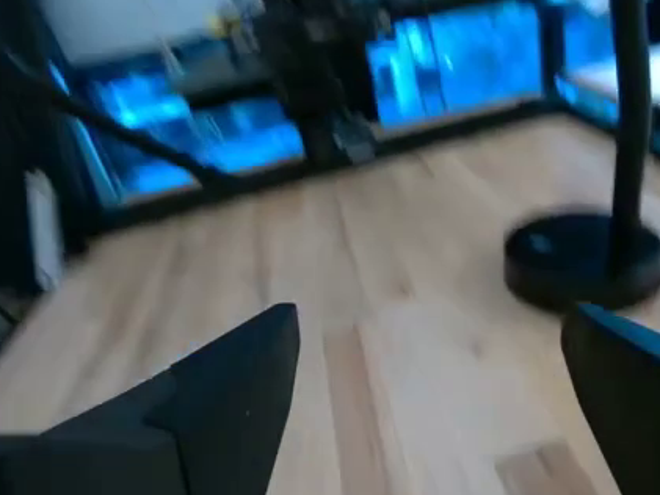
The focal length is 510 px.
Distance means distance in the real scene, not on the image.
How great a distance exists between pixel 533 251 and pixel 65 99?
2.002 feet

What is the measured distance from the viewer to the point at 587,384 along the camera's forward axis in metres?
0.090

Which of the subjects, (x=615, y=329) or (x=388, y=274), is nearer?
(x=615, y=329)

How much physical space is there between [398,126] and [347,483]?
25.34 inches

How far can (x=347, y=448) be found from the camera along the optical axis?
1.070 ft

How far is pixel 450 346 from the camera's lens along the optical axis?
1.242 feet

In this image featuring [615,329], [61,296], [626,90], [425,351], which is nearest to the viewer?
[615,329]

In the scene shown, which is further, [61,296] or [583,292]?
[61,296]

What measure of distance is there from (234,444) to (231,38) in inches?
21.66

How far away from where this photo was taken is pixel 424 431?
1.049 ft

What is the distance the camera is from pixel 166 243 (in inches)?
27.13

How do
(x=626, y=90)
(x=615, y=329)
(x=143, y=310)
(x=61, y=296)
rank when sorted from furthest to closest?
(x=61, y=296), (x=143, y=310), (x=626, y=90), (x=615, y=329)

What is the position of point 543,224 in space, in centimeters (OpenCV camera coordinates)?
(18.8, -2.0, 42.7)

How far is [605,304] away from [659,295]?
5.0 cm

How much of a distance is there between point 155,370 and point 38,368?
0.134m

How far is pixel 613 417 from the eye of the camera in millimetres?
82

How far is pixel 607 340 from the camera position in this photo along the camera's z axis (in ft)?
0.271

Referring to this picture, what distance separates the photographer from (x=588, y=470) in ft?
0.863

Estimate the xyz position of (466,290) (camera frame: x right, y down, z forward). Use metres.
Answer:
(0.120, 0.038, 0.433)

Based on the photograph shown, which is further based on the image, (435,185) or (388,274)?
(435,185)

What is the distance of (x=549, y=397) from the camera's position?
312mm

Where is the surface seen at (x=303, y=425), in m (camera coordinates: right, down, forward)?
(-0.017, 0.122, 0.354)

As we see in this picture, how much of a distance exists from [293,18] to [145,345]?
35.4cm
